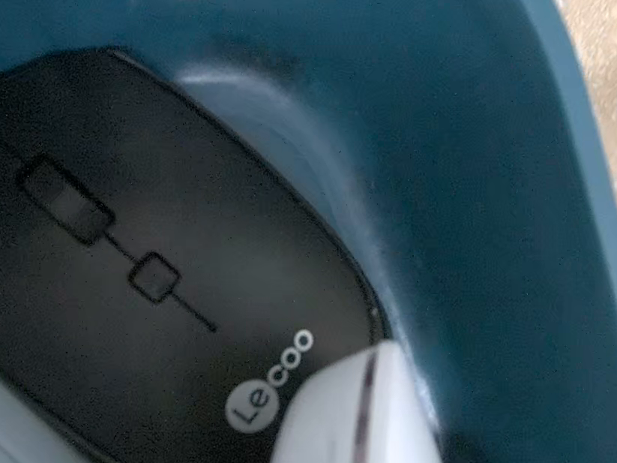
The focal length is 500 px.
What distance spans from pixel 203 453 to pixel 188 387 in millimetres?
11

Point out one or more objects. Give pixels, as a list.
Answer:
- storage box (473,191)

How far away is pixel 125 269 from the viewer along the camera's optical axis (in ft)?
0.28

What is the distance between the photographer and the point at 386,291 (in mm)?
126

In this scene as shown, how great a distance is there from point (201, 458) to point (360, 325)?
3.4cm

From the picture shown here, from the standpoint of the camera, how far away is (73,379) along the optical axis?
3.34 inches

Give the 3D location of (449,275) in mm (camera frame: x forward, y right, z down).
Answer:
(116, 34, 10)

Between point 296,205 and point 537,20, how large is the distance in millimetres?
48

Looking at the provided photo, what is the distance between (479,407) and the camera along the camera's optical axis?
125 mm

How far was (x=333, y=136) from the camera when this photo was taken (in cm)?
12.0

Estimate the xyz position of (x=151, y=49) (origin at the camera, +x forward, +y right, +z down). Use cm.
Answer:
(10.3, -2.8, -3.1)

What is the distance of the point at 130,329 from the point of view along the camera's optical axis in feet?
0.28

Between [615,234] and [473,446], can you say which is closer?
[615,234]

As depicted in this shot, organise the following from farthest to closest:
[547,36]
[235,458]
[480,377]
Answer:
[480,377] > [235,458] > [547,36]

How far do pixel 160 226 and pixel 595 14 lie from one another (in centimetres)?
13.7

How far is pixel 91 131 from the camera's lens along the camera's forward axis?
92 mm

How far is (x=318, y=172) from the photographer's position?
0.12m

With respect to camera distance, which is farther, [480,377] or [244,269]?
[480,377]
